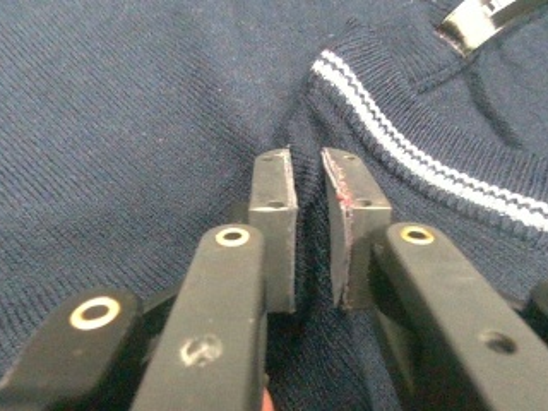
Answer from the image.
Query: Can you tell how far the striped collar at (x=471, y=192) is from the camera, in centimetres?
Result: Somewhere near 11.5 cm.
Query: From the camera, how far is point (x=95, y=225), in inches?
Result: The depth is 4.1 in.
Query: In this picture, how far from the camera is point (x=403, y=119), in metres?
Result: 0.124 m, roughly.
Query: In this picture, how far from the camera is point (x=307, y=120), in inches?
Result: 4.7 in.
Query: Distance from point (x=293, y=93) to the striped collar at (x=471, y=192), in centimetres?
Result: It's about 6.5 cm.
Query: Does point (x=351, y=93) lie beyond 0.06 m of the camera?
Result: Yes.
